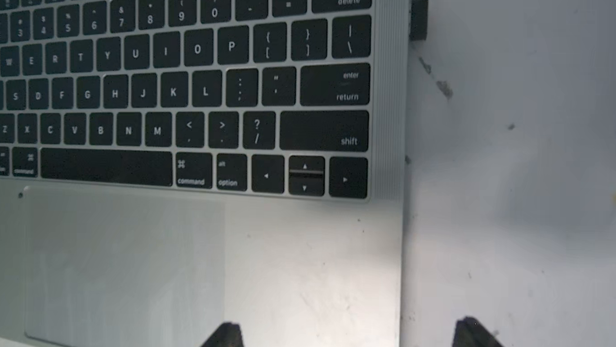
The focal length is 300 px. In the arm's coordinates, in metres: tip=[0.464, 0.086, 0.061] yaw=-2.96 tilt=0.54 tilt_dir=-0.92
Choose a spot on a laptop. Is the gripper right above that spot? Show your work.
Laptop: at (310, 277)
Going straight down, the gripper lands at: (366, 280)
Error right in the picture ≈ -0.027 m
Error up in the picture ≈ -0.001 m
Picture right, in the arm's axes = (cos(yaw), sin(yaw)) = (cos(-2.96), sin(-2.96)) = (-0.984, -0.181)
Picture up, in the arm's axes = (-sin(yaw), cos(yaw)) = (0.181, -0.984)
Move = error right × picture right + error up × picture up = -0.027 × (-0.984, -0.181) + (-0.001) × (0.181, -0.984) = (0.026, 0.006) m
Target = tip + move = (0.464, 0.086) + (0.026, 0.006) = (0.490, 0.092) m
Length of the move = √(0.026² + 0.006²) = 0.027 m
Lined up (within 0.02 m)? 0.027 ≥ 0.02, so no
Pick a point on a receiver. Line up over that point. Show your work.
Receiver: at (419, 19)
Going straight down, the gripper lands at: (366, 280)
Error right in the picture ≈ 0.022 m
Error up in the picture ≈ 0.106 m
Picture right, in the arm's axes = (cos(yaw), sin(yaw)) = (cos(-2.96), sin(-2.96)) = (-0.984, -0.181)
Picture up, in the arm's axes = (-sin(yaw), cos(yaw)) = (0.181, -0.984)
Move = error right × picture right + error up × picture up = 0.022 × (-0.984, -0.181) + 0.106 × (0.181, -0.984) = (-0.002, -0.108) m
Target = tip + move = (0.464, 0.086) + (-0.002, -0.108) = (0.462, -0.022) m
Length of the move = √((-0.002)² + (-0.108)²) = 0.108 m
Already lined up (within 0.02 m)? 0.108 ≥ 0.02, so no
